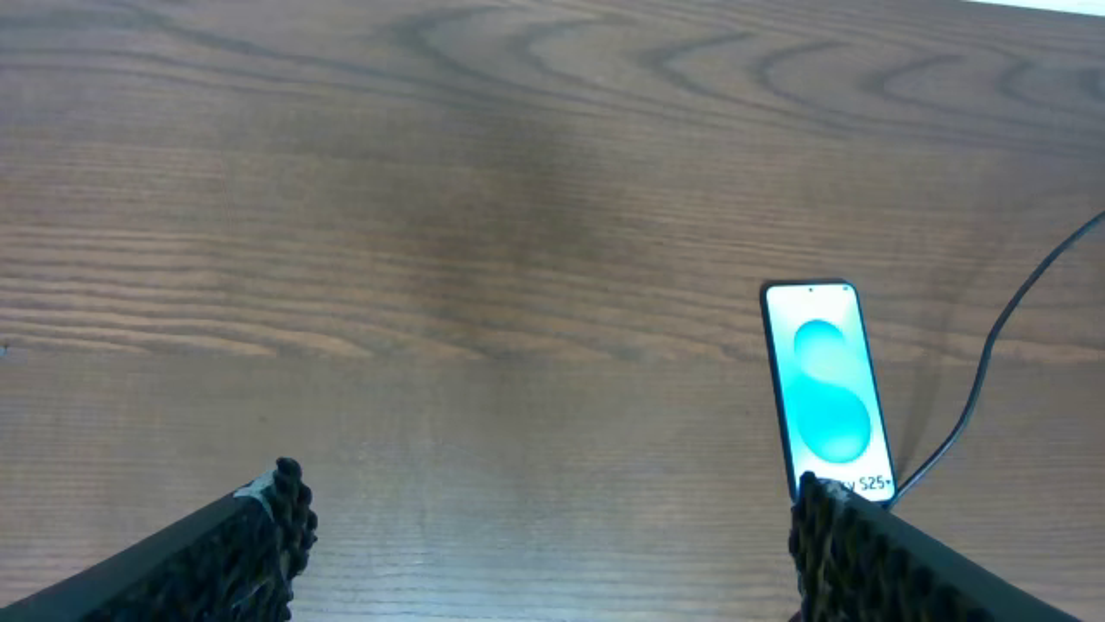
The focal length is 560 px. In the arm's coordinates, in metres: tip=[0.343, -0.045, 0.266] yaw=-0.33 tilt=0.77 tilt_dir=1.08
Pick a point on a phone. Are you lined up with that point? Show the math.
Phone: at (822, 368)
Spot straight below the gripper: (488, 490)
Error right in the picture ≈ 0.233 m
Error up in the picture ≈ 0.085 m
Picture right, in the arm's axes = (cos(yaw), sin(yaw)) = (cos(-0.33), sin(-0.33)) = (0.946, -0.324)
Picture up, in the arm's axes = (-sin(yaw), cos(yaw)) = (0.324, 0.946)
Move = error right × picture right + error up × picture up = 0.233 × (0.946, -0.324) + 0.085 × (0.324, 0.946) = (0.248, 0.005) m
Target = tip + move = (0.343, -0.045) + (0.248, 0.005) = (0.591, -0.040) m
Length of the move = √(0.248² + 0.005²) = 0.248 m
Lined up (within 0.02 m)? 0.248 ≥ 0.02, so no
